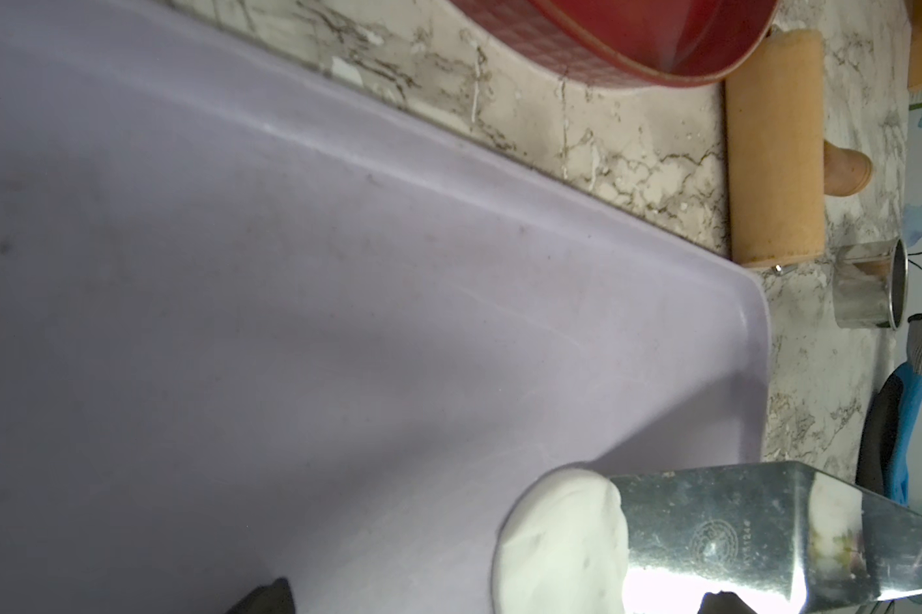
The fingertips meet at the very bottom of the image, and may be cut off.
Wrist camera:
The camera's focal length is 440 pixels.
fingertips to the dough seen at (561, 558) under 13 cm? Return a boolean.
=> True
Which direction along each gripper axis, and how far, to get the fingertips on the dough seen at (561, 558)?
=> 2.3 cm right, 3.3 cm down and 4.1 cm forward
